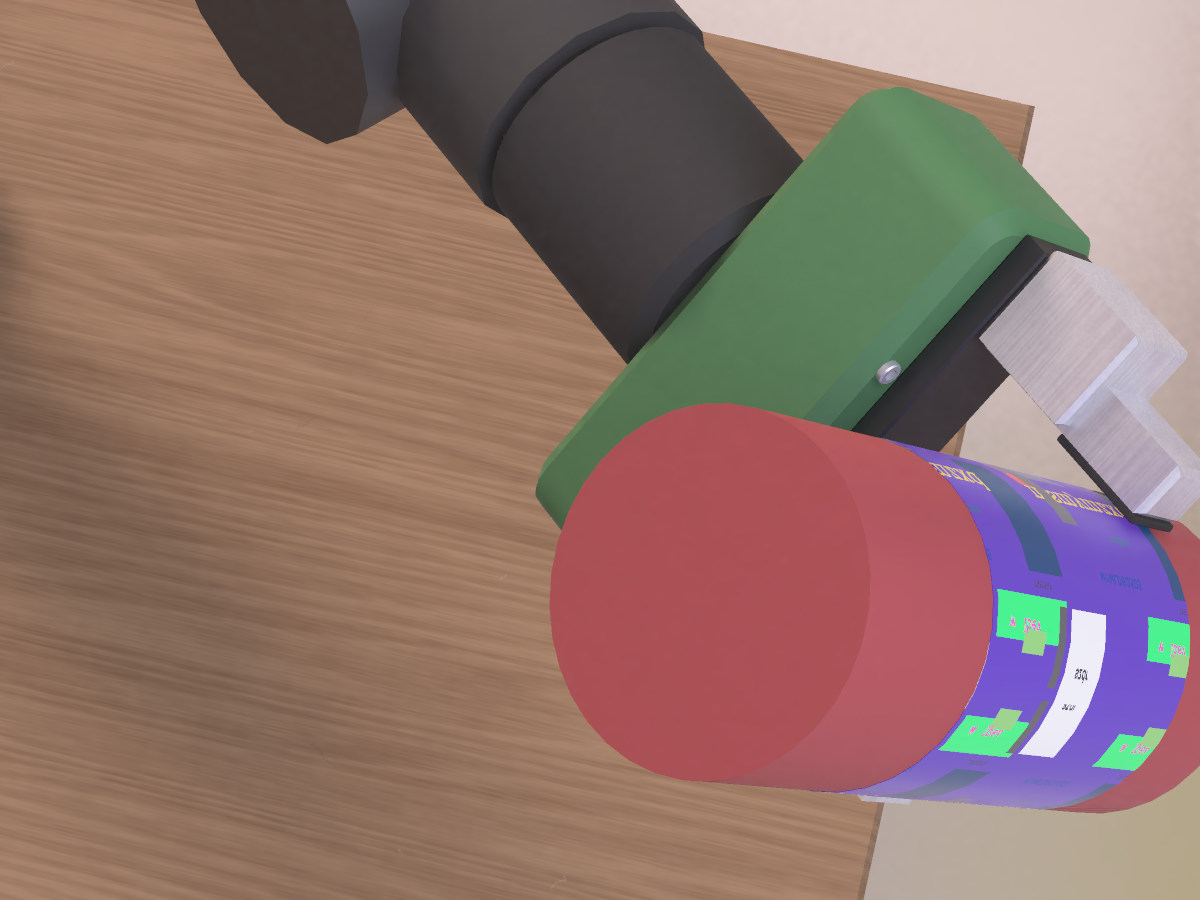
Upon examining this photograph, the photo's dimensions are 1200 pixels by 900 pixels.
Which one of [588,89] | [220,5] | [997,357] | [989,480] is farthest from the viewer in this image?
[220,5]

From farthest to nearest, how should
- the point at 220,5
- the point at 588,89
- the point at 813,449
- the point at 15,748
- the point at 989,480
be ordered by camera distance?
the point at 15,748
the point at 220,5
the point at 588,89
the point at 989,480
the point at 813,449

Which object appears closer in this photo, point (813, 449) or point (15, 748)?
point (813, 449)

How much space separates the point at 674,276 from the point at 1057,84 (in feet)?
5.202

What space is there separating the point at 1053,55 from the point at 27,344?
123.4 centimetres

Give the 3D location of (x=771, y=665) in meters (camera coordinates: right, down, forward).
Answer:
(0.027, 0.034, 0.567)

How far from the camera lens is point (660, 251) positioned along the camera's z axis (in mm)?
696

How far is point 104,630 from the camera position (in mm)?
1077

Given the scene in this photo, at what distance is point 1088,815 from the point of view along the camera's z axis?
6.392 feet

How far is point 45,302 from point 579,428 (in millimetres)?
471

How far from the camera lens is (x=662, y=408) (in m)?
0.696

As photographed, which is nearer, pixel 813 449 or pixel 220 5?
pixel 813 449

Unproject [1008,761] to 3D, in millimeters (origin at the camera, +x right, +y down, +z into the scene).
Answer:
(69, 53, 618)

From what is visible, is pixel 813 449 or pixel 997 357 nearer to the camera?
pixel 813 449

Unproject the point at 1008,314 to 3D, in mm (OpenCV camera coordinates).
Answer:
(75, -25, 669)

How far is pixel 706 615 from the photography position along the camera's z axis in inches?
22.61

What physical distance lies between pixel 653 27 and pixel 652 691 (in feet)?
0.624

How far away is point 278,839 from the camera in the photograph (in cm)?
104.1

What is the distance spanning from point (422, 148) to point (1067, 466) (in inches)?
37.47

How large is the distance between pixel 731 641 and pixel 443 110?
0.647 feet

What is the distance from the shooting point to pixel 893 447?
1.962 ft

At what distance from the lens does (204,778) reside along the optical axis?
1051 millimetres

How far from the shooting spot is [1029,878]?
1923 mm
